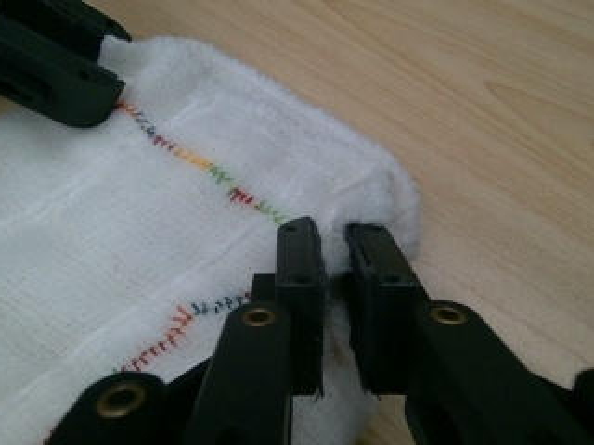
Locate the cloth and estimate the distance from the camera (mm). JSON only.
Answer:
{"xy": [41, 223], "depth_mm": 96}

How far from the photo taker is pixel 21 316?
8.6 centimetres

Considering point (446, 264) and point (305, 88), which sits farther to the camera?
point (305, 88)

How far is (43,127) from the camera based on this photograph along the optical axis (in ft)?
0.367

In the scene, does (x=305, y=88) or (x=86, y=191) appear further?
(x=305, y=88)

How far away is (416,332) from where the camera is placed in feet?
0.221

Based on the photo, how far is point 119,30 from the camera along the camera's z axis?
0.126 metres

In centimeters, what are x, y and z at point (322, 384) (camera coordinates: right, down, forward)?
(0.5, 3.2, 7.9)

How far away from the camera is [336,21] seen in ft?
0.529

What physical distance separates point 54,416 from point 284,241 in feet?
0.185

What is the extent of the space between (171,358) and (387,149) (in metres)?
0.091

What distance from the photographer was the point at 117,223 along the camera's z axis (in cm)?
9.6

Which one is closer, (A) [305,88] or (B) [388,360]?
(B) [388,360]

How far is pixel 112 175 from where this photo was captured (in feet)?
0.339

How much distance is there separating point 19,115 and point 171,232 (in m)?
0.062

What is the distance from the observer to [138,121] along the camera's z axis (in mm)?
114

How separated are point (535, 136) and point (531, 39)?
0.046 metres

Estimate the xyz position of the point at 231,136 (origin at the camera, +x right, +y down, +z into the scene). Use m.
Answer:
(-0.018, -0.024, 0.113)
